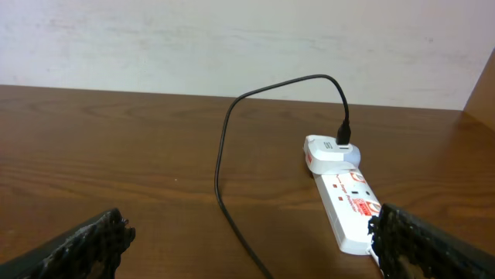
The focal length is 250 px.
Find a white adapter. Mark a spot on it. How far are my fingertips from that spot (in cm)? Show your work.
Where the fingertips would meet: pixel (244, 230), depth ≈ 9.5 cm
White adapter: pixel (351, 204), depth ≈ 29.4 cm
Ahead = object depth - fingertip depth = 29.4 - 9.5 = 19.9 cm
Right of the fingertips ≈ 12.5 cm
Down from the fingertips ≈ 4.3 cm
Straight-line distance = √(ahead² + right² + down²) = √(19.9² + 12.5² + 4.3²) = 23.9 cm
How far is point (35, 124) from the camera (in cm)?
45.7
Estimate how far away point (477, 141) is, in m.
0.486
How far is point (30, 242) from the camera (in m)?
0.258
